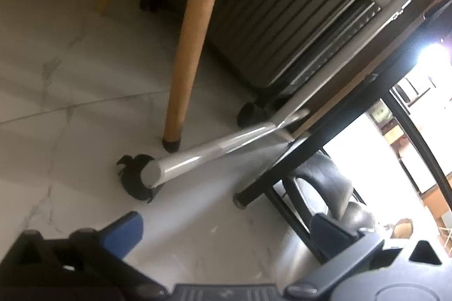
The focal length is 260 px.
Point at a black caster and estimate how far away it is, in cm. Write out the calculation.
Position in the image: (131, 179)
Endpoints: (133, 157), (146, 200)
Apparent size = sqrt((146 - 133)^2 + (200 - 157)^2) = 45 px
True size: about 5.2 cm
Distance = focal length * true size / apparent size = 260 * 5.2 / 45 = 30.0 cm
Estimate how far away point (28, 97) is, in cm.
26.4
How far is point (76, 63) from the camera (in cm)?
35.5
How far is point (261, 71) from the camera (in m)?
0.47
